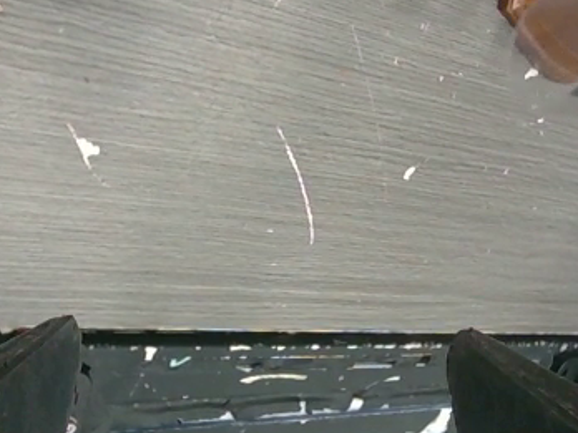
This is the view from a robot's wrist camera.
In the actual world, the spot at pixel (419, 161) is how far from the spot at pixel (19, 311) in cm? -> ~23.8 centimeters.
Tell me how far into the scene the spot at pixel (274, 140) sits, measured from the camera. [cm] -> ~34.0 centimeters.
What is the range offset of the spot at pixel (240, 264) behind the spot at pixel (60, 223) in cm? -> ~6.0 centimeters.
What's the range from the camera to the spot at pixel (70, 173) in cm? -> ~29.8 centimeters.
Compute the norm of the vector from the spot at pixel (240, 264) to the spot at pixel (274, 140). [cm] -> ~7.4 centimeters.
